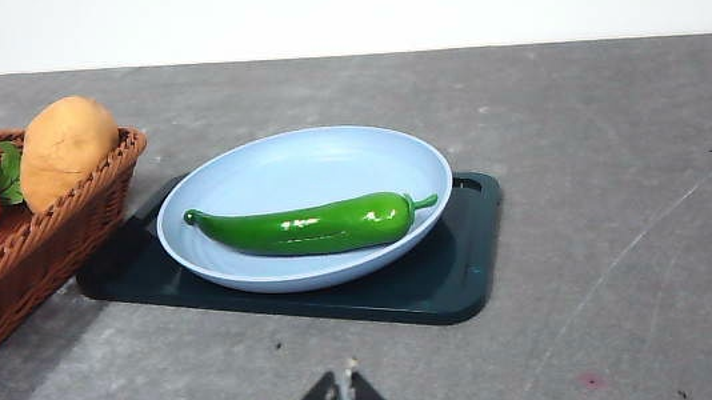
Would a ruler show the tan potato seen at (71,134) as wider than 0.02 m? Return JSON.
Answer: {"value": true}
